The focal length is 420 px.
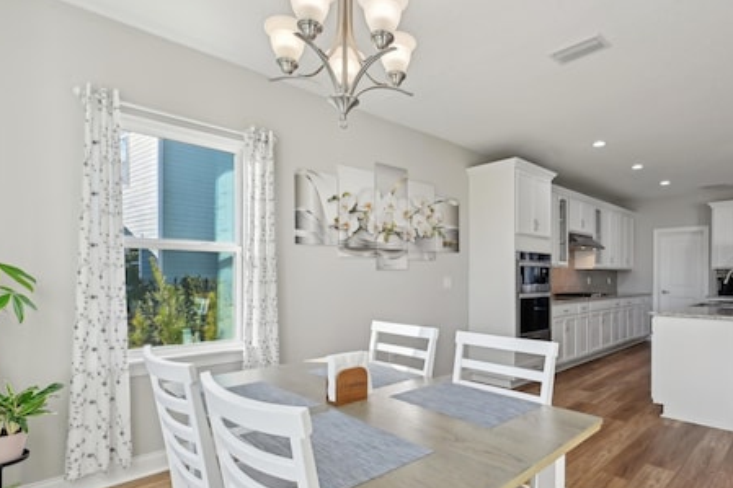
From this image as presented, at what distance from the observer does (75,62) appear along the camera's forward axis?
2625 mm

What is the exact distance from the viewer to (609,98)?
128 inches

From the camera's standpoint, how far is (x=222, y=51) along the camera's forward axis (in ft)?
9.89

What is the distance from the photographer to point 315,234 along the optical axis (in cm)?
346

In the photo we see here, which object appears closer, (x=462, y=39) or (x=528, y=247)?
(x=462, y=39)

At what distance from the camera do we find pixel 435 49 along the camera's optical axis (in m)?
2.76

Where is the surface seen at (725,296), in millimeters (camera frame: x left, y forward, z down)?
(-5525, 5701, 794)

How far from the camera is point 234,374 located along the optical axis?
205 centimetres

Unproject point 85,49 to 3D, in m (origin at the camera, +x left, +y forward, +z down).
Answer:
(1.51, 2.66, -1.05)

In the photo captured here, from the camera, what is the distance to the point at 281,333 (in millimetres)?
3197

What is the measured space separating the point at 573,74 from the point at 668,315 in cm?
211

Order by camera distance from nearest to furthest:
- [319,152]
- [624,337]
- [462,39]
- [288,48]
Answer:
[288,48] → [462,39] → [319,152] → [624,337]

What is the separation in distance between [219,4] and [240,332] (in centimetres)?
200

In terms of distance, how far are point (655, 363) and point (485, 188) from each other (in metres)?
2.40

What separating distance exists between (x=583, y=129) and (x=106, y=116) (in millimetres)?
3797

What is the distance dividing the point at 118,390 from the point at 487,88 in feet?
10.4

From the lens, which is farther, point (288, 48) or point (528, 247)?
point (528, 247)

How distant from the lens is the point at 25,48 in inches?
98.8

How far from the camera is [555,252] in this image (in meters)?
5.07

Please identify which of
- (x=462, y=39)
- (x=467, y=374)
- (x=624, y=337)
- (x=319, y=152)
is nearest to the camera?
(x=462, y=39)

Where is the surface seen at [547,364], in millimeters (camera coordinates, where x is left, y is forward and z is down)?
(-688, 1470, 457)

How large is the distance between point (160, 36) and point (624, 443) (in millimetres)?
4087
